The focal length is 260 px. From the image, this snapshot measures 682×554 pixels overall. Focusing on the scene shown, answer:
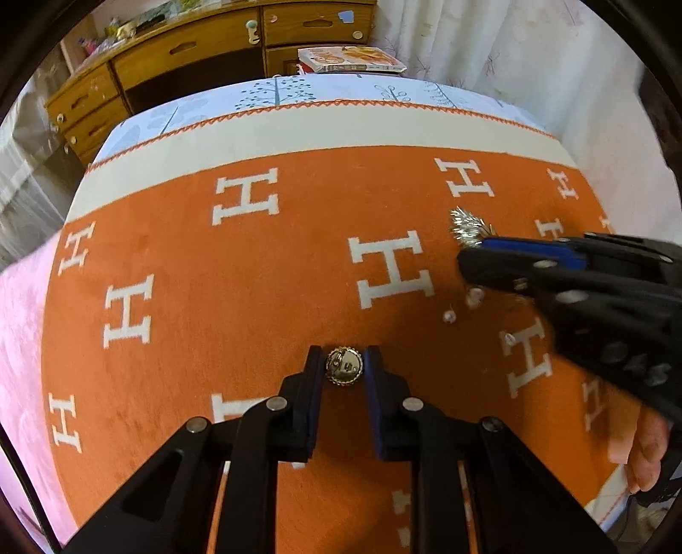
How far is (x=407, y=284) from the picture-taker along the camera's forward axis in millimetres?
150

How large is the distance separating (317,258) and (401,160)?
0.367 feet

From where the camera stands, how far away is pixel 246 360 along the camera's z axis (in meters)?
0.128

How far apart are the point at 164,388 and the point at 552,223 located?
1.096 ft

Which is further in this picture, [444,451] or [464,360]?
[464,360]

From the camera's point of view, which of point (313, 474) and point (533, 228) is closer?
point (313, 474)

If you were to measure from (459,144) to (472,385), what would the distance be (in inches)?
8.42

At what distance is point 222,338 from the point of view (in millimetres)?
131

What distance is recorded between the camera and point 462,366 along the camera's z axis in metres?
0.135

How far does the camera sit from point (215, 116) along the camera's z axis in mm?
200

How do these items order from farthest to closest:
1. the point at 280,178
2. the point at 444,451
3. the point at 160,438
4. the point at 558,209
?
the point at 558,209, the point at 280,178, the point at 160,438, the point at 444,451

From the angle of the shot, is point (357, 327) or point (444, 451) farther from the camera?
point (357, 327)

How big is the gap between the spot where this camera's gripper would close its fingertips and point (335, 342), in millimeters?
8

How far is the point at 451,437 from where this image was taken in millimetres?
61

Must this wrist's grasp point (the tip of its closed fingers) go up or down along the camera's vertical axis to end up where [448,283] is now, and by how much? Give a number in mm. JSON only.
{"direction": "up", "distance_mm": 38}

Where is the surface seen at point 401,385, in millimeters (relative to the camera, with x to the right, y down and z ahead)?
(23, 36, 90)

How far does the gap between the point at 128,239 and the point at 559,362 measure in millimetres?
337

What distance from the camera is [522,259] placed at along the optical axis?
3.48 inches

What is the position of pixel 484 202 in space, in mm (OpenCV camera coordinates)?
(118, -70, 181)

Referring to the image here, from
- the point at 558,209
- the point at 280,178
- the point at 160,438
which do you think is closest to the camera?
the point at 160,438

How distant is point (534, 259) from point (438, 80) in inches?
25.39

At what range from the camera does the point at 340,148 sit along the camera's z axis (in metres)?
0.187

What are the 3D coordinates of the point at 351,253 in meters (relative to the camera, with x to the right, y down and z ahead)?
(0.007, -0.021, 0.154)

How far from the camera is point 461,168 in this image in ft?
0.630

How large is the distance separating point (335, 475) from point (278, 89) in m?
0.345

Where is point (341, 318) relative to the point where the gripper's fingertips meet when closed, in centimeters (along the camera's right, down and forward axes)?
(0.1, -1.9, 1.0)

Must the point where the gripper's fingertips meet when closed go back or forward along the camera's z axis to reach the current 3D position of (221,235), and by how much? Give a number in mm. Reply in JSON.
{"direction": "forward", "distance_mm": 22}
